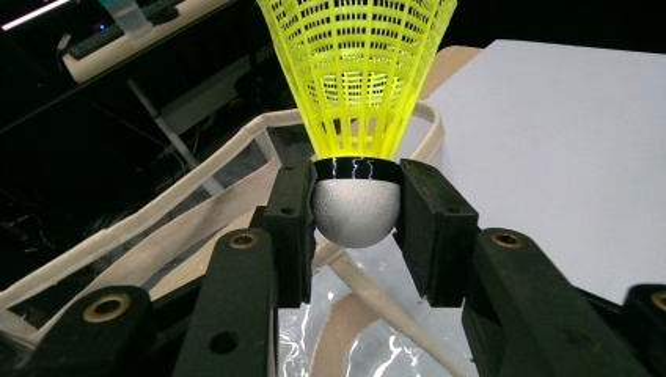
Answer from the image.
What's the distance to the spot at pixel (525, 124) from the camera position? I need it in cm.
43.5 centimeters
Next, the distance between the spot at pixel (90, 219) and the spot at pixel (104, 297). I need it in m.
1.900 meters
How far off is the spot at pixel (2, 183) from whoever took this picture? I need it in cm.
134.0 centimeters
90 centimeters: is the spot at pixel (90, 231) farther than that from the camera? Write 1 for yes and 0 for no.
1
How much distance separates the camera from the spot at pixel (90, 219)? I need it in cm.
159.9 centimeters
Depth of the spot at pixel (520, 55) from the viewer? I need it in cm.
54.0 centimeters
